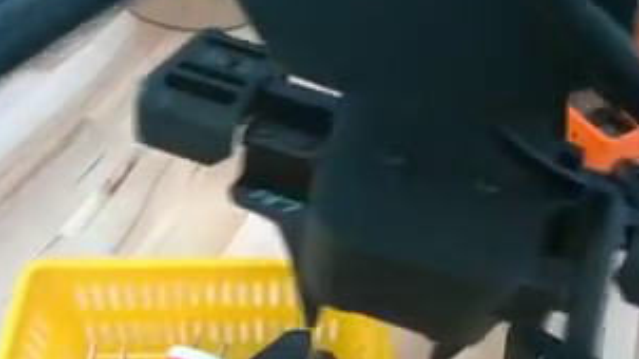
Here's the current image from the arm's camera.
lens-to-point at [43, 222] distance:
381 millimetres
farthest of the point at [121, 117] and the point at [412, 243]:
the point at [121, 117]
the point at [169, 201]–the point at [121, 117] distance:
83 millimetres
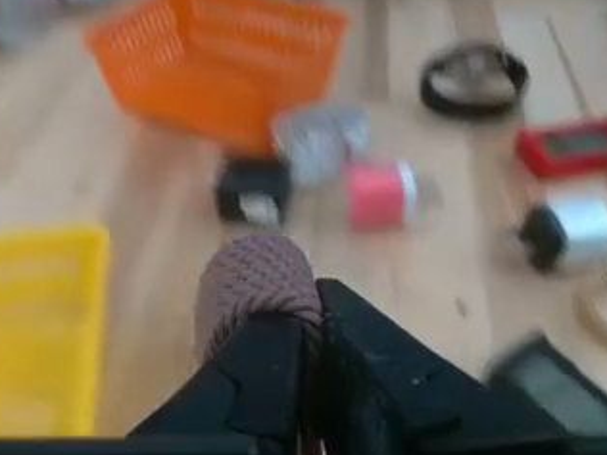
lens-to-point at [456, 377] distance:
73 millimetres
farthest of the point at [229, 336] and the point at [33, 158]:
the point at [33, 158]
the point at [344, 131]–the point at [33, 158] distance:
202 millimetres
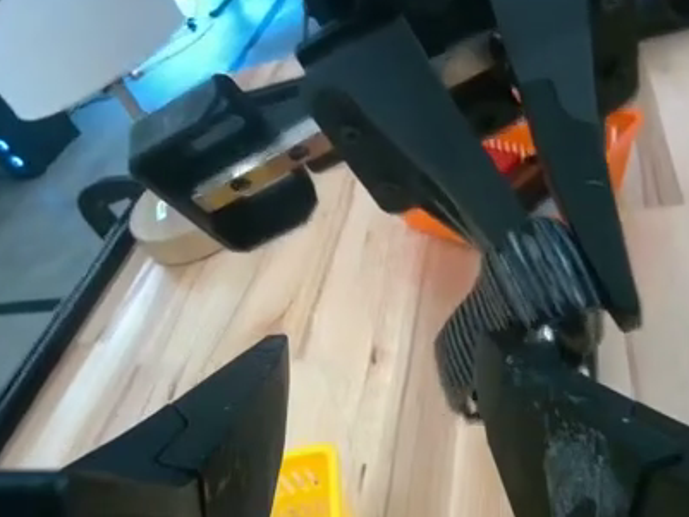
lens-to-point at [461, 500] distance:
274 millimetres
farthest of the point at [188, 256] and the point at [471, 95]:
the point at [188, 256]
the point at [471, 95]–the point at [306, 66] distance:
54 millimetres
